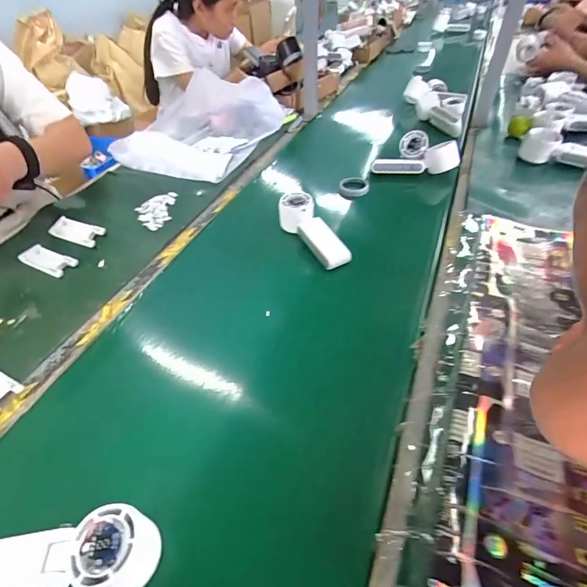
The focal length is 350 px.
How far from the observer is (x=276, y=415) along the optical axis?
0.642 meters

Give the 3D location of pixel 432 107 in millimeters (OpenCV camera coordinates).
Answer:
(339, -456, 886)

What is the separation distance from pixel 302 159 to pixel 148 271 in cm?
110.3

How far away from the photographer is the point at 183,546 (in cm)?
43.6

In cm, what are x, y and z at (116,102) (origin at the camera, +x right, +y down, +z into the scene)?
(-116.8, -126.0, 230.1)

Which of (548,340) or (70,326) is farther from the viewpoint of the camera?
(70,326)

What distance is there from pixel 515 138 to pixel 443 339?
635mm

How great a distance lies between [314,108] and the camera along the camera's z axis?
1.035m

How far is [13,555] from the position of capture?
0.274 m

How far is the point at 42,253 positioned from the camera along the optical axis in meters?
0.587

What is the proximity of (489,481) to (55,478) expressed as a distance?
0.497 meters

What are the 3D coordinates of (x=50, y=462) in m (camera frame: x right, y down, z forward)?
(-0.314, 0.218, 0.439)

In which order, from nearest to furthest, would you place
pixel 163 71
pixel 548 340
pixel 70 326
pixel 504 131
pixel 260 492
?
pixel 548 340 < pixel 70 326 < pixel 260 492 < pixel 504 131 < pixel 163 71

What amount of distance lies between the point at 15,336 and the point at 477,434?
0.583 metres

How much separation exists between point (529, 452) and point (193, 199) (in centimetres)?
65.9

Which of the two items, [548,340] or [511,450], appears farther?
[548,340]

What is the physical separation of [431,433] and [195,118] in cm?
93.6

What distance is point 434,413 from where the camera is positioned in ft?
1.198

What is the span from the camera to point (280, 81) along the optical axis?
3.055 feet

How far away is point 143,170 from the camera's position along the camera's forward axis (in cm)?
78.3

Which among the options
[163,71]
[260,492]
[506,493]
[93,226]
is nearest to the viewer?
[506,493]

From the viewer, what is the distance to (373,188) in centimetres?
76.6

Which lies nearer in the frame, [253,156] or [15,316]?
[15,316]
